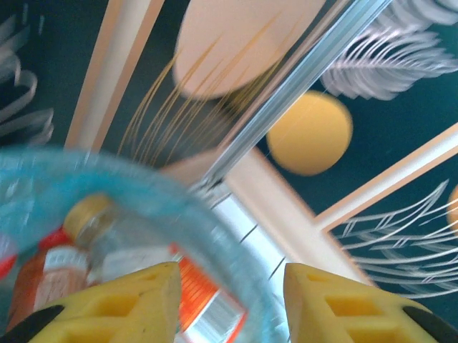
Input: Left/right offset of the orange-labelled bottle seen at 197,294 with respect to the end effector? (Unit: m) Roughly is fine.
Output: left: 0.02 m
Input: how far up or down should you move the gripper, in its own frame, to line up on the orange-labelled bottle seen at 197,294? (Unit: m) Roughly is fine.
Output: down: 0.09 m
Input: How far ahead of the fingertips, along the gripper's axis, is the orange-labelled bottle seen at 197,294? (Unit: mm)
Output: 66 mm
